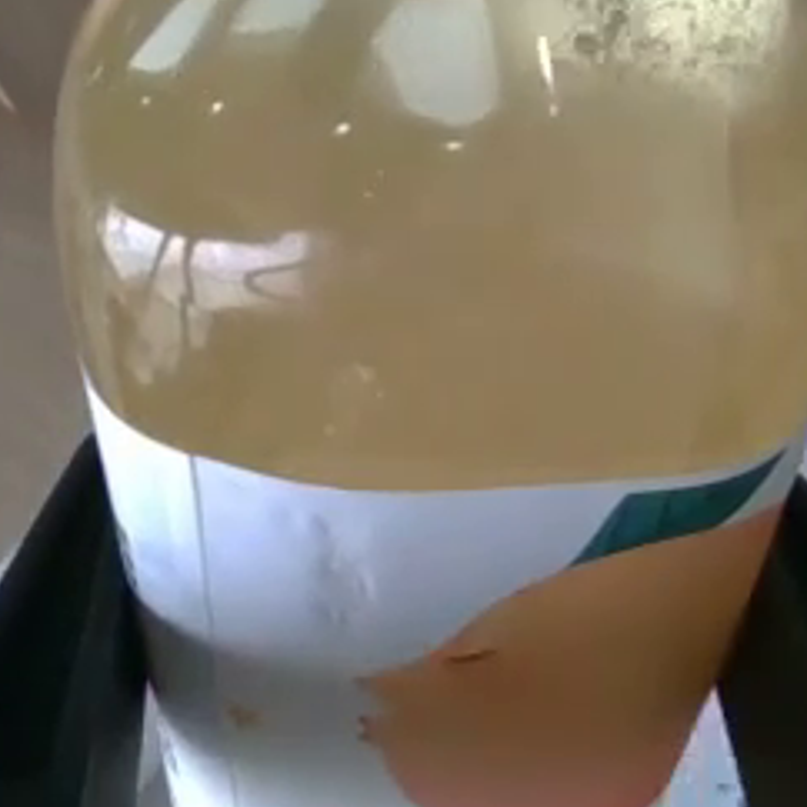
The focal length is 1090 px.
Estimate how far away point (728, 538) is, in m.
0.09
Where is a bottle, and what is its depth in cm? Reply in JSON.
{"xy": [468, 135], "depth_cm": 7.2}
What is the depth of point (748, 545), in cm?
9.0
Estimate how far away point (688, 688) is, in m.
0.10
